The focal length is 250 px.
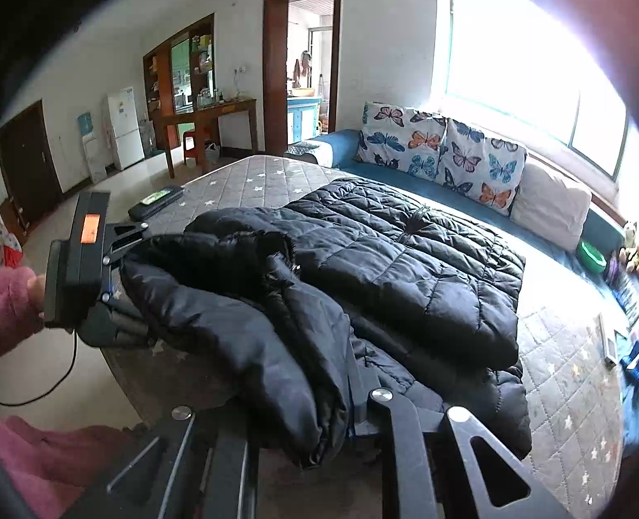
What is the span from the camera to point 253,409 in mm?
67

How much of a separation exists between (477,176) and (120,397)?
1616 millimetres

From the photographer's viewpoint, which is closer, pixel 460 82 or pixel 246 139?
pixel 460 82

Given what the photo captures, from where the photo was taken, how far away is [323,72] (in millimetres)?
2658

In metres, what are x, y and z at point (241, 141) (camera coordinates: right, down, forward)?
(-0.785, -1.211, 2.274)

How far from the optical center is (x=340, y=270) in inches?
10.12

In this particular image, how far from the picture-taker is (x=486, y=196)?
1.180m

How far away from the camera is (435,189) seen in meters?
1.289

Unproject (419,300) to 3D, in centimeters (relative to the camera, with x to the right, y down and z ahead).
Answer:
(9.8, 3.9, 23.0)

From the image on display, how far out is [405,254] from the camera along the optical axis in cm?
29.9

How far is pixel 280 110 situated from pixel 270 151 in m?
0.420

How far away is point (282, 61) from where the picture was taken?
168.3cm

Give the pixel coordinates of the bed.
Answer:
[564, 397]

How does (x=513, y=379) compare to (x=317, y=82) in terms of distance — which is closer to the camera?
(x=513, y=379)

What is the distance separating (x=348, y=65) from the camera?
1.404 metres

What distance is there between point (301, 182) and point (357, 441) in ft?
1.793

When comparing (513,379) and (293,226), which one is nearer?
(513,379)

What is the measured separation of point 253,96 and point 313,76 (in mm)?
1300
